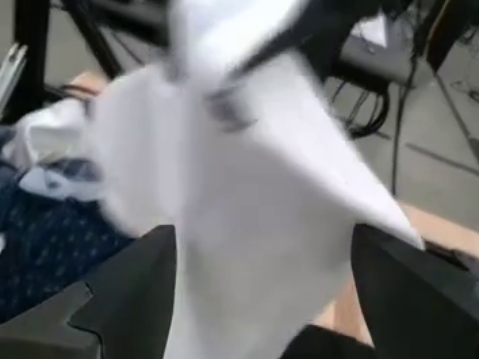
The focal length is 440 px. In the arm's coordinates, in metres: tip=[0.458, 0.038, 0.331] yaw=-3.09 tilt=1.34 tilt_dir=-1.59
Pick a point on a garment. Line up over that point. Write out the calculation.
Garment: pixel (229, 182)
Where the gripper would land: (262, 246)
Offset right in the picture ≈ -0.014 m
Offset up in the picture ≈ 0.000 m
Picture right, in the arm's axes = (cos(yaw), sin(yaw)) = (cos(-3.09), sin(-3.09)) = (-0.999, -0.052)
Picture up, in the arm's axes = (-sin(yaw), cos(yaw)) = (0.052, -0.999)
Move = offset right × picture right + offset up × picture up = -0.014 × (-0.999, -0.052) + 0.000 × (0.052, -0.999) = (0.014, 0.001) m
Goal = tip + move = (0.458, 0.038) + (0.014, 0.001) = (0.472, 0.039) m
Length of the move = √(0.014² + 0.001²) = 0.014 m
Lined up already (within 0.02 m)? 0.014 < 0.02, so yes
